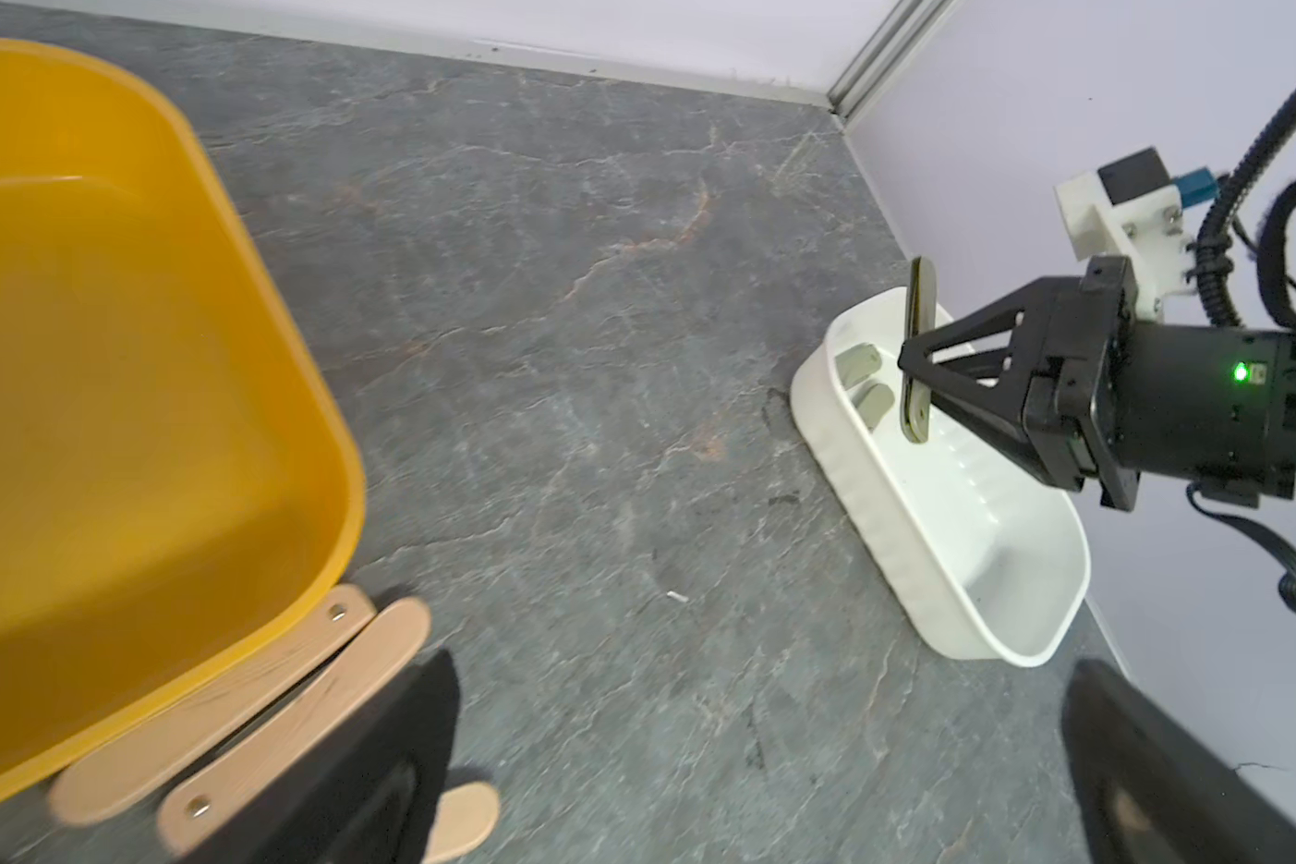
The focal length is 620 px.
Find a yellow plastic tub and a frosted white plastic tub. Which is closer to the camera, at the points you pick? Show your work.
Yellow plastic tub: pixel (107, 473), depth ≈ 24.9 cm
Frosted white plastic tub: pixel (975, 542), depth ≈ 49.7 cm
Compare the depths: 24.9 < 49.7
Answer: yellow plastic tub
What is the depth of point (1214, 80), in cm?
49.9
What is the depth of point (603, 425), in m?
0.375
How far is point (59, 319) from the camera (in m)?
0.262
